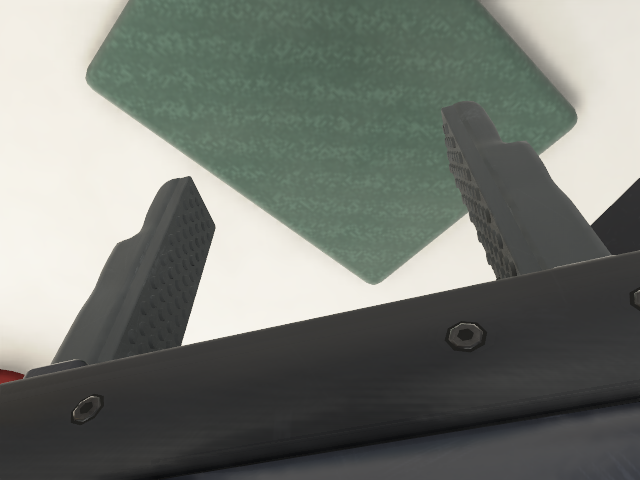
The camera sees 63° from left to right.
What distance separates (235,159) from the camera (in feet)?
0.704

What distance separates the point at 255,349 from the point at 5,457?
0.035m

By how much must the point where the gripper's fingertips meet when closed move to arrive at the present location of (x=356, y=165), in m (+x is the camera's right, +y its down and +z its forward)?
(0.015, -0.011, 0.061)

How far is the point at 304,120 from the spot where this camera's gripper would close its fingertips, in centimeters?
5.7

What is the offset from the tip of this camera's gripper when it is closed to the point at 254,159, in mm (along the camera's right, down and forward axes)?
(-27, -13, 60)

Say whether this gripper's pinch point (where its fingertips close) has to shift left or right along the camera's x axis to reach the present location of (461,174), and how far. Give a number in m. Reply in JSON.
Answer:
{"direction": "right", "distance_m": 0.034}

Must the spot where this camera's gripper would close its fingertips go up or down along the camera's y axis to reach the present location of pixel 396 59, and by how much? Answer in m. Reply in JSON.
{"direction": "up", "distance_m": 0.046}

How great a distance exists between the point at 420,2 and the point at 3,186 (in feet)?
0.646

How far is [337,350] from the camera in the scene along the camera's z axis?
0.065m

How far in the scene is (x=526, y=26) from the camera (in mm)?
195

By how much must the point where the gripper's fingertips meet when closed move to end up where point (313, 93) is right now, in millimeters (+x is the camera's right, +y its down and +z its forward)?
(-2, -36, 43)

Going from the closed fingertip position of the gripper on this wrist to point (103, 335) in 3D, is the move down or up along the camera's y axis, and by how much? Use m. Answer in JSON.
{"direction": "down", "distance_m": 0.039}

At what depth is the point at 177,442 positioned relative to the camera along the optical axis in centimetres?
6.1

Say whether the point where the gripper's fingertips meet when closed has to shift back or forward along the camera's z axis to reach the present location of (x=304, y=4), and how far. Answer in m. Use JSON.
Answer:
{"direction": "forward", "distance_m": 0.025}

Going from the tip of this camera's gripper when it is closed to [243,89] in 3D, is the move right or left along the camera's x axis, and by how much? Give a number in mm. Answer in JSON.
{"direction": "left", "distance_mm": 29}

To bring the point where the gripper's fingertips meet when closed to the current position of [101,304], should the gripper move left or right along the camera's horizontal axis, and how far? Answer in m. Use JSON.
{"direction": "left", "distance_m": 0.047}

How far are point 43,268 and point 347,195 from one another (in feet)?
0.531

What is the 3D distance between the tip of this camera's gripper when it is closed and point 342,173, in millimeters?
65

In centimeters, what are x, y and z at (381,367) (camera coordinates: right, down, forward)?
(0.7, 1.5, 6.1)

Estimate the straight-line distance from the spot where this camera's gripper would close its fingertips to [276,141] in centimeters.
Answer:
6.1
